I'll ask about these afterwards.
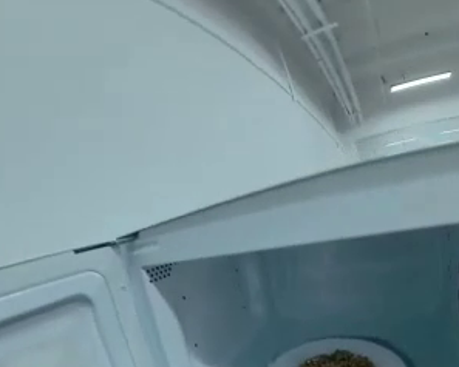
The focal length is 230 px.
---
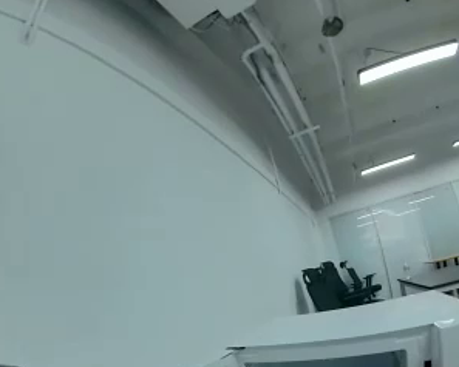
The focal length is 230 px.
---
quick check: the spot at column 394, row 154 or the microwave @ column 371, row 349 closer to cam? microwave @ column 371, row 349
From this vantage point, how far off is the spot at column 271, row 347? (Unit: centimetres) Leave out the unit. 32.4
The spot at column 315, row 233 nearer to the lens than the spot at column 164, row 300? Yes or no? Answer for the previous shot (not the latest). Yes
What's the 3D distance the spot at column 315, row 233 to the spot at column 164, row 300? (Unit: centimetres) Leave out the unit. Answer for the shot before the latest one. 16.0
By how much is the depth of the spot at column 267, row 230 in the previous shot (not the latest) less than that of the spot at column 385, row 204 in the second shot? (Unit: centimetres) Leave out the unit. 461.6
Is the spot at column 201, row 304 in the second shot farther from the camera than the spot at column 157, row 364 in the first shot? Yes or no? Yes
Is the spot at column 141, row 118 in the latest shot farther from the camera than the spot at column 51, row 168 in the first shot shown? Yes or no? Yes
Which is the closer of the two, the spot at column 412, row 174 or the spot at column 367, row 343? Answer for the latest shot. spot at column 367, row 343
